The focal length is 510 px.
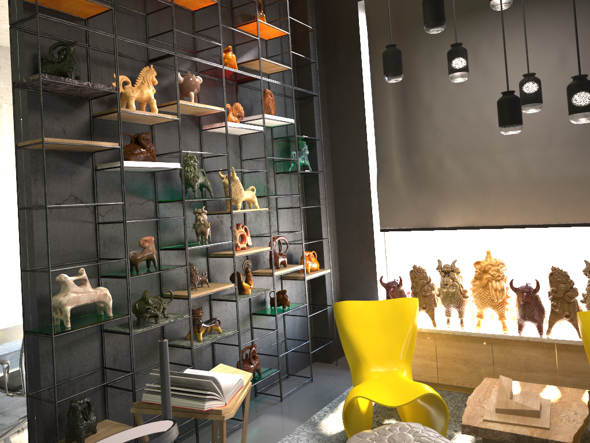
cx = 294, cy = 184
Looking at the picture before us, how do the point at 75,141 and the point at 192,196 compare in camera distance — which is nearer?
the point at 75,141

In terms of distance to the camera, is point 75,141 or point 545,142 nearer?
point 75,141

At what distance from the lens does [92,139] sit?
127 inches

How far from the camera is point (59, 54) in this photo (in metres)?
3.00

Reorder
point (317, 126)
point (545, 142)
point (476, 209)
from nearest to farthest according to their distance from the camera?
point (545, 142), point (476, 209), point (317, 126)

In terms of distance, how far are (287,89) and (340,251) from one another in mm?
1791

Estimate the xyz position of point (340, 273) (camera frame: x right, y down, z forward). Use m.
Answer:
(0.49, 0.95, 5.44)

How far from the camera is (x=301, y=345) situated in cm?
458

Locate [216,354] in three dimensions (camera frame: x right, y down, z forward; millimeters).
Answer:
(-619, 1345, 4038)

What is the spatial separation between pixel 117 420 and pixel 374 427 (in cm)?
177

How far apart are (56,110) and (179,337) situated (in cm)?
180

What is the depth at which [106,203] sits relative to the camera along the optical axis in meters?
2.96

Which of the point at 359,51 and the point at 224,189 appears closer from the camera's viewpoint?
the point at 224,189

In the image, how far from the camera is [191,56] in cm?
404

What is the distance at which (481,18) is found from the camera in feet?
15.3

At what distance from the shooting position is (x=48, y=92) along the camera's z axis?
9.81ft

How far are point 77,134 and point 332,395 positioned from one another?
9.62ft

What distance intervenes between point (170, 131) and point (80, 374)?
5.70 ft

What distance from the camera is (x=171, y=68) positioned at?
3845mm

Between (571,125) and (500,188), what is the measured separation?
0.77 m

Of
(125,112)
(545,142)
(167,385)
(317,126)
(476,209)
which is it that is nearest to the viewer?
(167,385)

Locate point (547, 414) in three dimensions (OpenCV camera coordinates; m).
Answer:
(1.48, 1.35, 2.99)

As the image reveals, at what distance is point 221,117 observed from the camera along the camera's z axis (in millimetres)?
4299
